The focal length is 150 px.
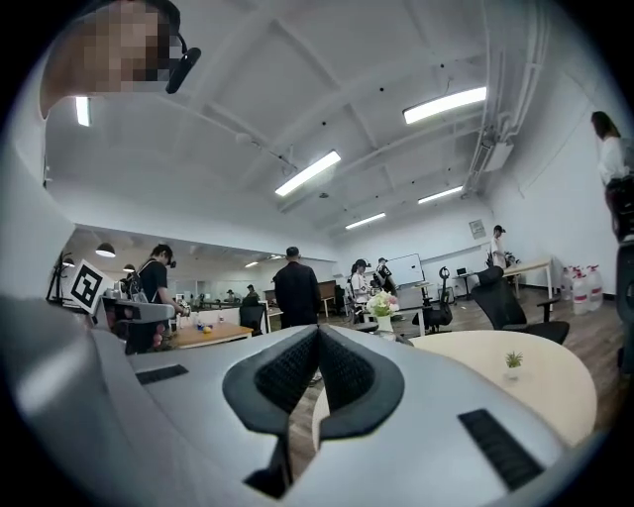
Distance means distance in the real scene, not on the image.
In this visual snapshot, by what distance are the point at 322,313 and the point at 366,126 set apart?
21.247 feet

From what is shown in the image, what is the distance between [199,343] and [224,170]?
10.561ft

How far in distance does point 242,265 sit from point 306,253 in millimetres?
3272

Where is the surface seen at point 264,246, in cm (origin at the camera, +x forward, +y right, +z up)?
(343.2, -132.2, 15.2)

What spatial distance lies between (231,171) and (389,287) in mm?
4644

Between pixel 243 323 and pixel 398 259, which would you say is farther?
pixel 398 259

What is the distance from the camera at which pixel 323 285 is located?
248.17 inches

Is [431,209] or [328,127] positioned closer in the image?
[328,127]

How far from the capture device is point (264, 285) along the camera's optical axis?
20.783ft

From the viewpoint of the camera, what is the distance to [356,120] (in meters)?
2.05

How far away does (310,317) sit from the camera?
5.878 ft

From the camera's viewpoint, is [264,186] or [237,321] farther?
[264,186]

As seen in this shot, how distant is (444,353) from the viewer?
0.53 meters

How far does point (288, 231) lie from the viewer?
427.5 cm

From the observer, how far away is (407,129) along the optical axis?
2114 millimetres

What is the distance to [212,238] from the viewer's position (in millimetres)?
2472

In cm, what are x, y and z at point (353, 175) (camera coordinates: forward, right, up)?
(306.0, 74.9, 170.6)
